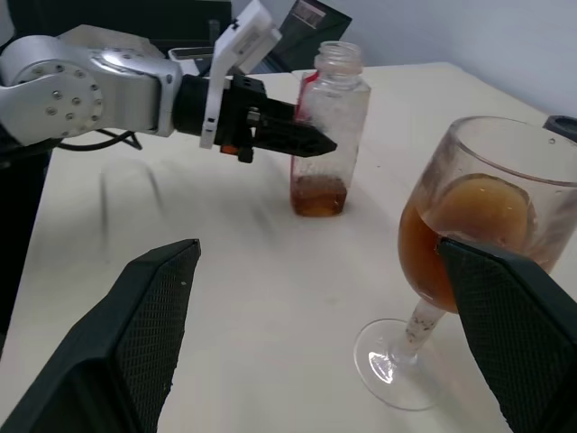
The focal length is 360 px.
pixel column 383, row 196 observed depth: 16 in.
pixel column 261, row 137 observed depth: 12 in.
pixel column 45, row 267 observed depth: 11 in.
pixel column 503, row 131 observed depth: 7 in.
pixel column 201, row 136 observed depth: 12 in.
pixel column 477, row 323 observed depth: 3 in.
